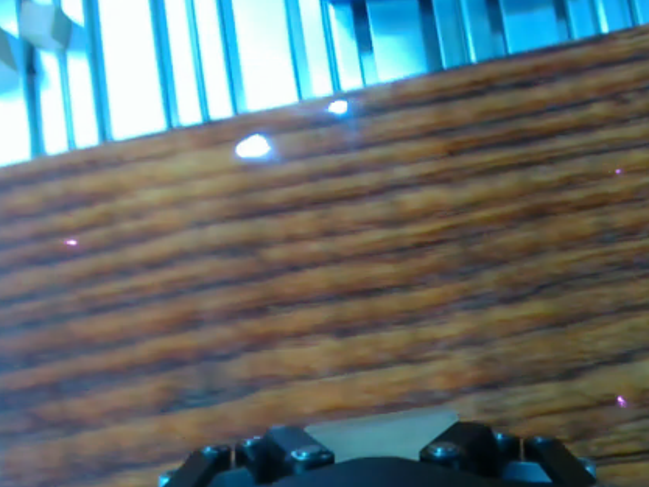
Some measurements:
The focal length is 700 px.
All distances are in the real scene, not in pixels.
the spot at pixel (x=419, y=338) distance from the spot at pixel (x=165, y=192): 17.0 centimeters.
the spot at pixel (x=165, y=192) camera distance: 42.1 centimeters.
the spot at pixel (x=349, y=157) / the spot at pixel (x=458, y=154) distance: 6.4 centimeters.
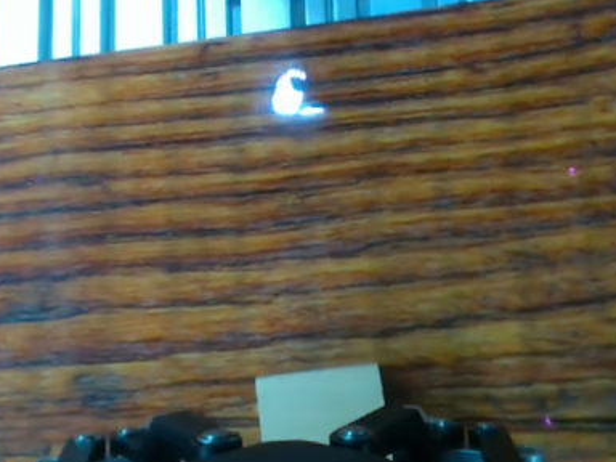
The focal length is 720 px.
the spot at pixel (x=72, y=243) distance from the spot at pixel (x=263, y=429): 16.8 centimeters.
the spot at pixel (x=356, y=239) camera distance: 41.8 centimeters.
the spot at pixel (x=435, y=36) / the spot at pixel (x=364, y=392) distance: 21.6 centimeters.
